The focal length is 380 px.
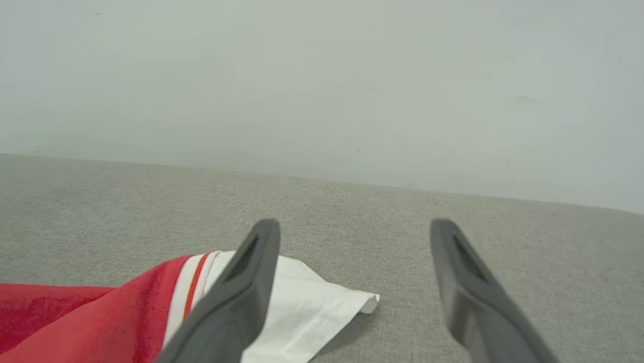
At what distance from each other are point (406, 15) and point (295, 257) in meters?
0.37

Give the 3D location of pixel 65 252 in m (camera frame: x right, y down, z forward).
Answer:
(-0.213, 0.059, 0.322)

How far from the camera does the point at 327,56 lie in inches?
21.80

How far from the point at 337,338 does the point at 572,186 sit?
48.9 cm

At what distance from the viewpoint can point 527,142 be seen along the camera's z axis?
535 mm

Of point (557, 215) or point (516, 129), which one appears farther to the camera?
point (516, 129)

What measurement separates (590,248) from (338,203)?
9.54 inches

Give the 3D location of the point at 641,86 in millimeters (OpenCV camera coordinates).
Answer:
(419, -127, 467)

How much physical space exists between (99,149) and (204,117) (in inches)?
9.51

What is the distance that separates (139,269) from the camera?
30.4cm

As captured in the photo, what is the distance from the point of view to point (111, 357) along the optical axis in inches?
7.56

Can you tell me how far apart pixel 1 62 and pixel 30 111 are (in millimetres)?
90

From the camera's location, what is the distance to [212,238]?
1.104 feet

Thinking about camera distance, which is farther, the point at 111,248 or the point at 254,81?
the point at 254,81

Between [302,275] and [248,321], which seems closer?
[248,321]

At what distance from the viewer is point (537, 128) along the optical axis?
524mm

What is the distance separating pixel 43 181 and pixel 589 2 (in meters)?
0.69

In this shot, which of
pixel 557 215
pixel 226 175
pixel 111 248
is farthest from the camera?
pixel 226 175

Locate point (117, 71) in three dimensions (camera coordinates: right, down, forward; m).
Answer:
(-0.333, -0.179, 0.648)

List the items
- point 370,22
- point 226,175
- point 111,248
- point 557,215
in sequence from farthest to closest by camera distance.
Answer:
point 370,22
point 226,175
point 557,215
point 111,248

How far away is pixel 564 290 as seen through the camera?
275 millimetres

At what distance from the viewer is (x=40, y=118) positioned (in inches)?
29.01

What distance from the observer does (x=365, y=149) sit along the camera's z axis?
1.977ft
